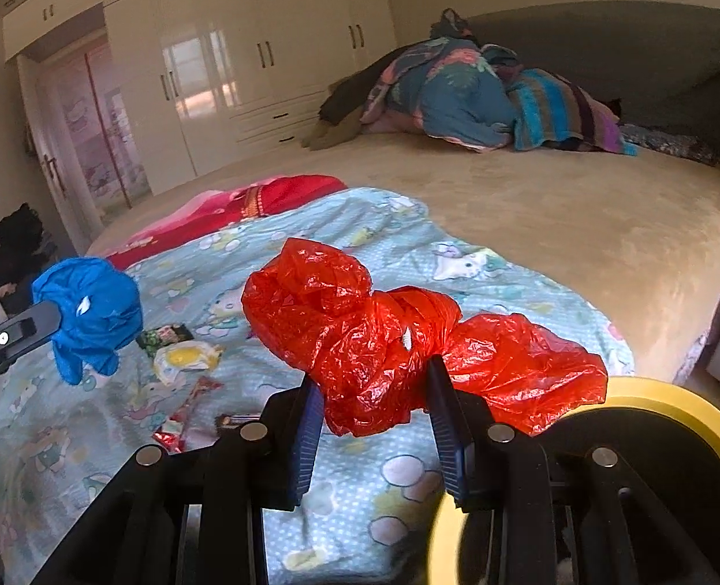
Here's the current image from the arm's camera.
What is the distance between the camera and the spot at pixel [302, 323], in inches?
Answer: It's about 4.3 in away.
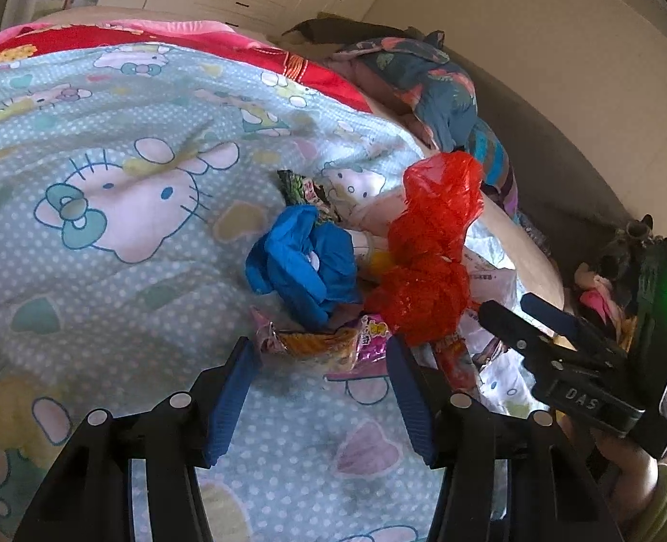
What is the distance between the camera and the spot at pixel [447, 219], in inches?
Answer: It's about 7.4 in away.
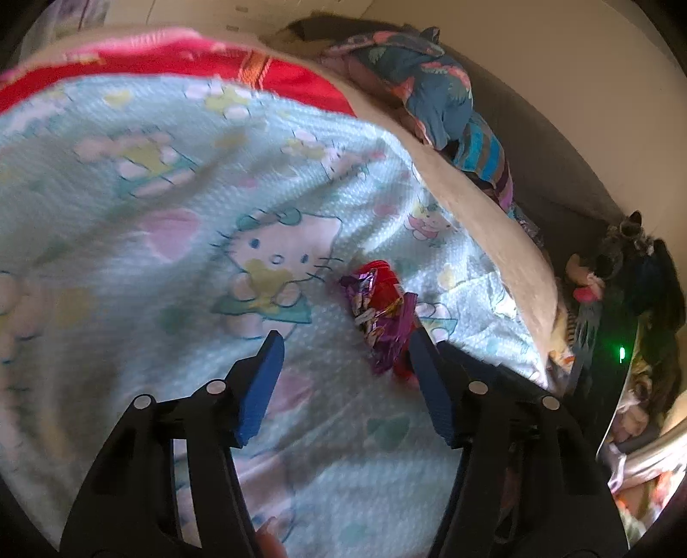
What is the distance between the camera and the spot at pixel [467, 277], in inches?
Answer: It's about 11.7 in away.
